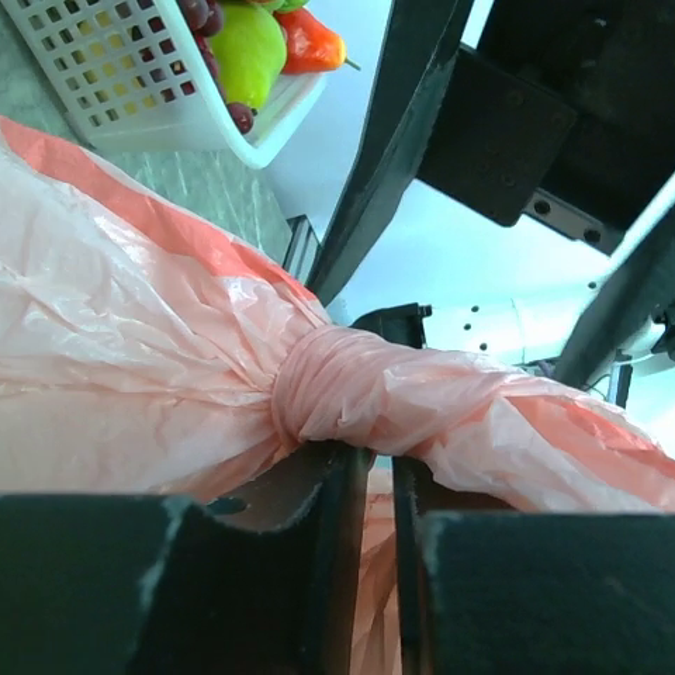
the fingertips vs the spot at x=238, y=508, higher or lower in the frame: higher
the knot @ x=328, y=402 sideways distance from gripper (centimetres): left by 0.9
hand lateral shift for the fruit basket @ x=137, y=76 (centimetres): left by 13.9
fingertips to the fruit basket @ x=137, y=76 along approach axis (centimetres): 21.2
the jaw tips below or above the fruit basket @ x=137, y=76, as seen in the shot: below
